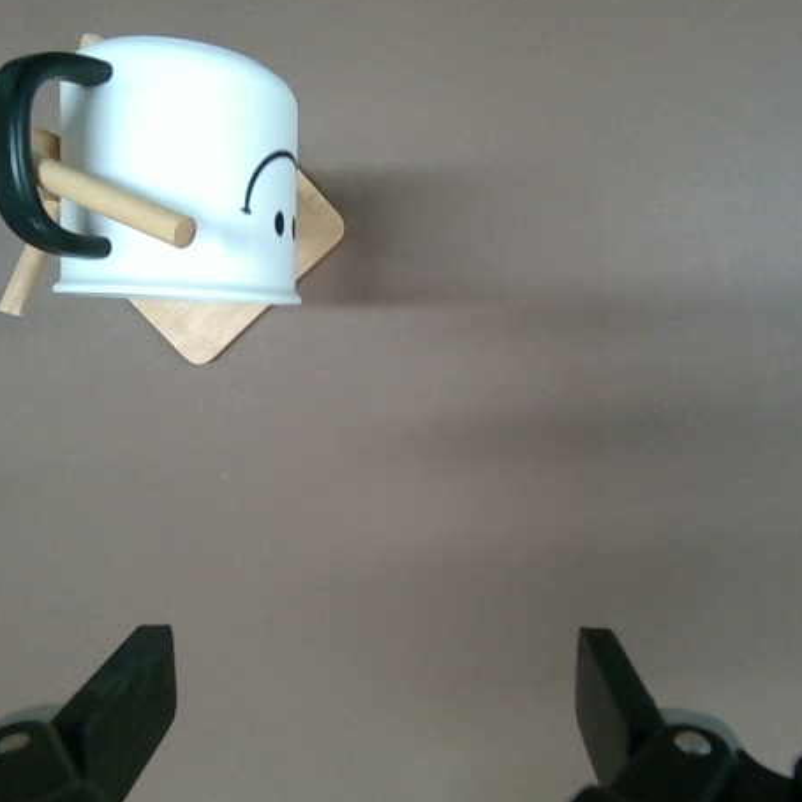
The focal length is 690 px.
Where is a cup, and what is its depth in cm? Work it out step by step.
Location: (185, 124)
Edges: (142, 36), (142, 297)
Size in pixels = 297 - 36 = 261 px
True size ~ 8.1 cm
Distance = focal length * true size / size in pixels = 690 * 8.1 / 261 = 21.4 cm
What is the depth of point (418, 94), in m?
0.508
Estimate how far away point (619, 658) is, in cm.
13.4
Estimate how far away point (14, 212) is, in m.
0.197
